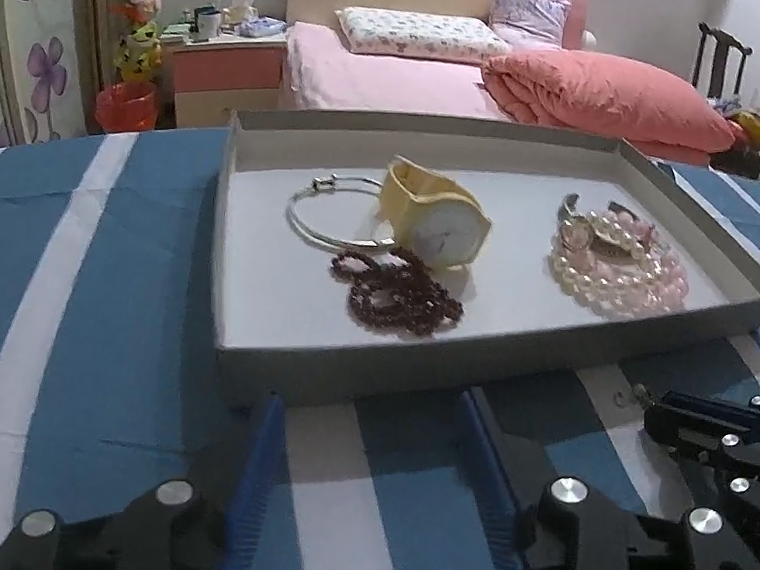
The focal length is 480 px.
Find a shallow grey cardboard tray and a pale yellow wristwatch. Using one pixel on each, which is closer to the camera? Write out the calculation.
Shallow grey cardboard tray: at (302, 373), depth ≈ 15.6 cm
Pale yellow wristwatch: at (436, 219), depth ≈ 21.8 cm
Comparison: 15.6 < 21.8
Answer: shallow grey cardboard tray
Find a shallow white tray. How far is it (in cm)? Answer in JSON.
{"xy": [285, 330], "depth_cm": 19.6}
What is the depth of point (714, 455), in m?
0.13
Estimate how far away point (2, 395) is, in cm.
14.7
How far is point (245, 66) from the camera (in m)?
1.62
